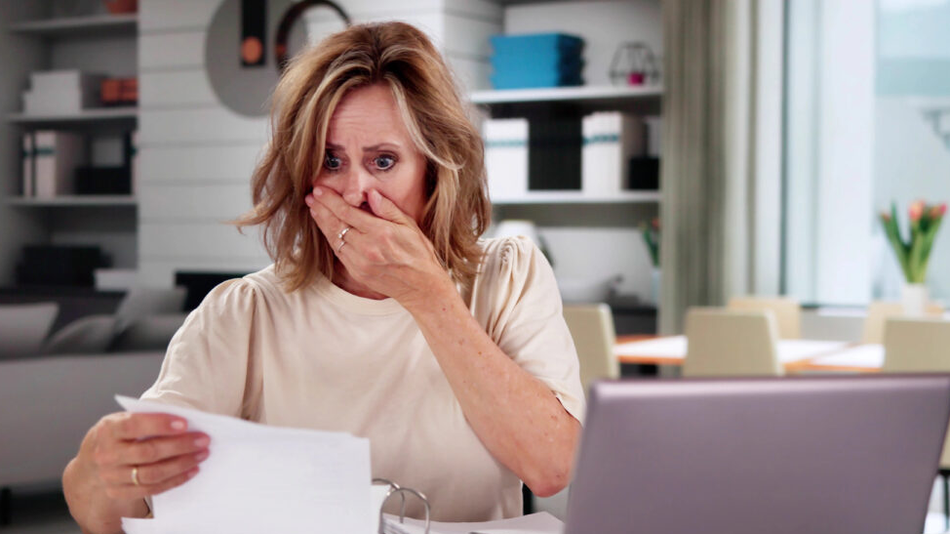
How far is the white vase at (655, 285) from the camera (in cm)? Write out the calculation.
Edges: (656, 267), (655, 307)
Real size ≈ 19.0 cm
Apparent size = sqrt((656 - 655)^2 + (307 - 267)^2) = 40 px
Focal length ≈ 1220 px
Depth = focal length * real size / apparent size = 1220 * 19.0 / 40 = 579.5 cm
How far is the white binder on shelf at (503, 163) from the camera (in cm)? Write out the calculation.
Edges: (504, 119), (504, 199)
Real size ≈ 37.5 cm
Apparent size = 199 - 119 = 80 px
Depth = focal length * real size / apparent size = 1220 * 37.5 / 80 = 571.9 cm
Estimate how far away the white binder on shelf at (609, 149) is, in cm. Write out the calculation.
Edges: (613, 111), (613, 195)
Real size ≈ 37.9 cm
Apparent size = 195 - 111 = 84 px
Depth = focal length * real size / apparent size = 1220 * 37.9 / 84 = 550.5 cm
